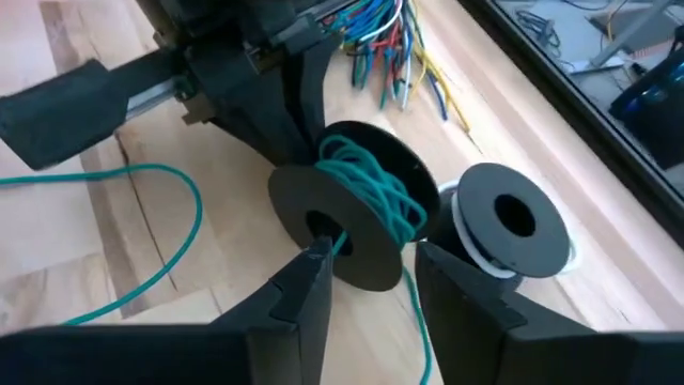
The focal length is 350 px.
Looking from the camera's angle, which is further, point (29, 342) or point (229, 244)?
point (229, 244)

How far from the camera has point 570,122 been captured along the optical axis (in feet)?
1.023

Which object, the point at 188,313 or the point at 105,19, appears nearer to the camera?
the point at 188,313

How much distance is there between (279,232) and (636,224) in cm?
27.9

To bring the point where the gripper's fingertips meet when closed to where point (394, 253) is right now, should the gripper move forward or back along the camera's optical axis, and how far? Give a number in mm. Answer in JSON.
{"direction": "forward", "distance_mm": 20}

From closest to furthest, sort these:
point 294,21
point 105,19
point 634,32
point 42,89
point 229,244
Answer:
point 42,89
point 294,21
point 229,244
point 105,19
point 634,32

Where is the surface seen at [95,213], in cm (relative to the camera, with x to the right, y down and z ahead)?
(-11.0, 0.8, 15.1)

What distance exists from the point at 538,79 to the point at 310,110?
0.267m

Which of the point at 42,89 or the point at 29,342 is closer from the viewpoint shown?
the point at 29,342

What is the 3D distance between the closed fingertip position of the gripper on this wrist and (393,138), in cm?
5.1

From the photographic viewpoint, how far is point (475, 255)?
181mm

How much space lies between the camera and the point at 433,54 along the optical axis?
301mm

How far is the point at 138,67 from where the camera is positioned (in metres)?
0.125

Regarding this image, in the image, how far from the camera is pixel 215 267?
155 mm

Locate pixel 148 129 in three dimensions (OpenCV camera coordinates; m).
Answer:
(-0.102, -0.034, 0.179)

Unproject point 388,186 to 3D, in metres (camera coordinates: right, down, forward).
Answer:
(0.017, -0.003, 0.134)

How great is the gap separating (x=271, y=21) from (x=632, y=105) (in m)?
2.434

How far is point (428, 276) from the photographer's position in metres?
0.090

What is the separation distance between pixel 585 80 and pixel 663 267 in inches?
91.23

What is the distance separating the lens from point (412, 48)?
0.281 meters

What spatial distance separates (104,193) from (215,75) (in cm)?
8.1

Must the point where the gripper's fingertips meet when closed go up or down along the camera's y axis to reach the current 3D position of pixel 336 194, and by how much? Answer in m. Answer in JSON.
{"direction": "up", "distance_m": 0.019}

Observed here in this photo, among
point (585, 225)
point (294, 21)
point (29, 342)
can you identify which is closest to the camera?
point (29, 342)

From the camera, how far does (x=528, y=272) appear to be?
0.533ft

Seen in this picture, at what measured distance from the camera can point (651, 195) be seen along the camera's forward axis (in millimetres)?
280

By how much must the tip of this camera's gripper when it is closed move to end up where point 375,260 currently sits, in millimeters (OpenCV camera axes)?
(2, 8, 29)

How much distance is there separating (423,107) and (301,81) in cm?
13.0
